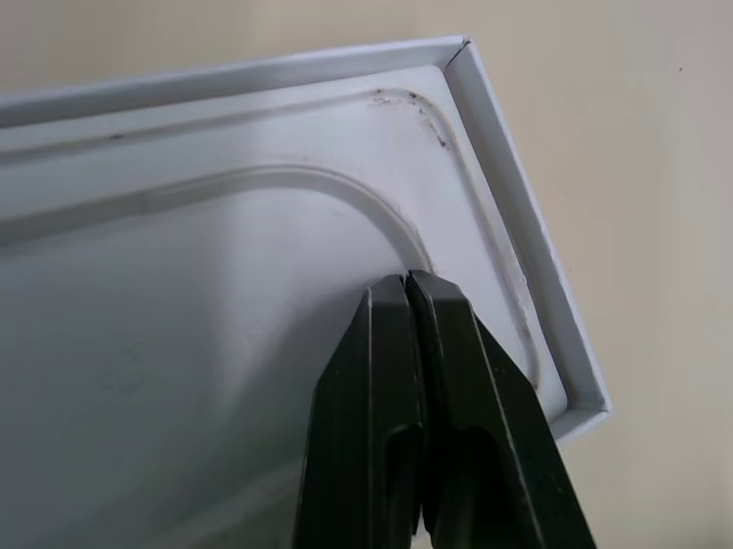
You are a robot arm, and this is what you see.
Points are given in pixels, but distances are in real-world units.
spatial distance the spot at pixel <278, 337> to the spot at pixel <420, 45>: 7.7 centimetres
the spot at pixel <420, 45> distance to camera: 10.8 centimetres
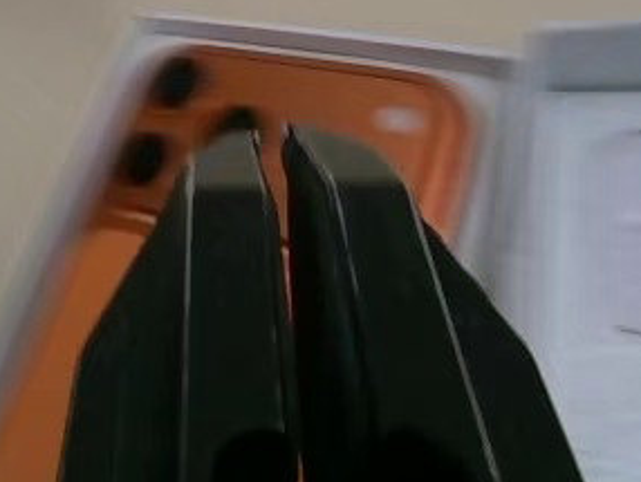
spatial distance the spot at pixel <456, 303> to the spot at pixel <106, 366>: 2.7 centimetres
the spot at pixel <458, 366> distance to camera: 6.6 centimetres
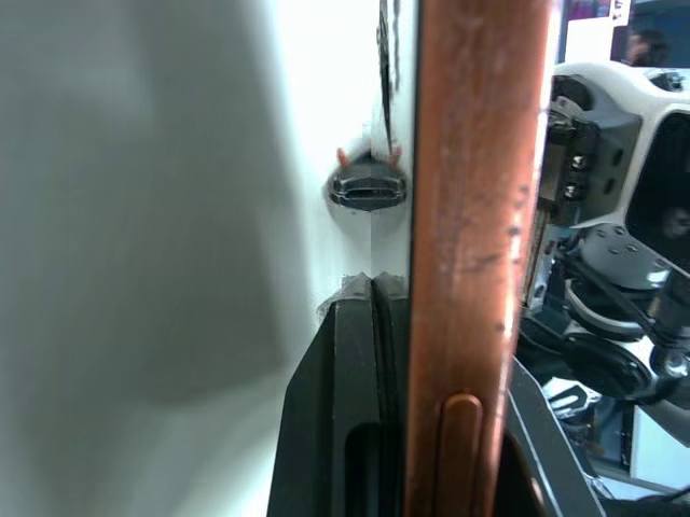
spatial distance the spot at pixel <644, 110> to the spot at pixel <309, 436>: 14.2 centimetres
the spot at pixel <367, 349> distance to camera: 6.8 centimetres
